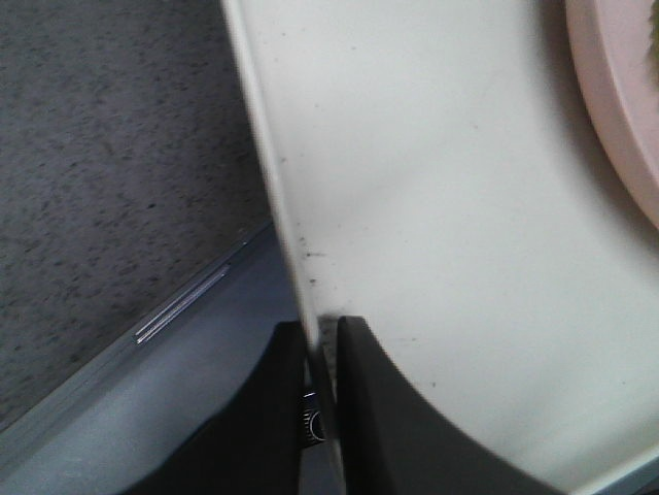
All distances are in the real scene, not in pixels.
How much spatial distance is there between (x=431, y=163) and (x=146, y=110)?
175 millimetres

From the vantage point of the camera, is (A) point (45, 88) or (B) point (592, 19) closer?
(B) point (592, 19)

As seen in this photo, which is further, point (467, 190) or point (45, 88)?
point (45, 88)

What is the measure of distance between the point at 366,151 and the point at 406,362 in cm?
5.7

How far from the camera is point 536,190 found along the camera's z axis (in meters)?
0.14

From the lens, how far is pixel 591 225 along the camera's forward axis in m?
0.15

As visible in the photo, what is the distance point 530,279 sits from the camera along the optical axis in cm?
14.2

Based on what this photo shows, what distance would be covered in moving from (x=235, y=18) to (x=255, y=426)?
9.9cm

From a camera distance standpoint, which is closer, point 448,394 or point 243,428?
point 243,428

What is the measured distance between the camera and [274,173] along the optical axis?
0.422 ft

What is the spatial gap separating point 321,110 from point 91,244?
0.15m

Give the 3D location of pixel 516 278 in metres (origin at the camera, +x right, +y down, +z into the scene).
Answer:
(0.056, 0.016, 0.141)

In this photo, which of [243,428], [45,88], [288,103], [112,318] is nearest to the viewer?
[243,428]

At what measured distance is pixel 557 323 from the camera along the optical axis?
0.470 ft

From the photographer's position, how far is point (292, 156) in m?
0.13

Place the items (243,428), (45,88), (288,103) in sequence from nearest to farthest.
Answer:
1. (243,428)
2. (288,103)
3. (45,88)

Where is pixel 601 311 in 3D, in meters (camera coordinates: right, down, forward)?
(0.083, 0.026, 0.147)

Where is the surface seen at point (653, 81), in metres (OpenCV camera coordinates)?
(0.094, -0.039, 0.141)

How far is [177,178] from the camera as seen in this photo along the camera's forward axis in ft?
0.83

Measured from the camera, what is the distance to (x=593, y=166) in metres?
0.15

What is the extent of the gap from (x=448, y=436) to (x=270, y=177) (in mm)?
80

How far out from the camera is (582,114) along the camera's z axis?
151mm

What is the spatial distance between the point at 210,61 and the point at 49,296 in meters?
0.14
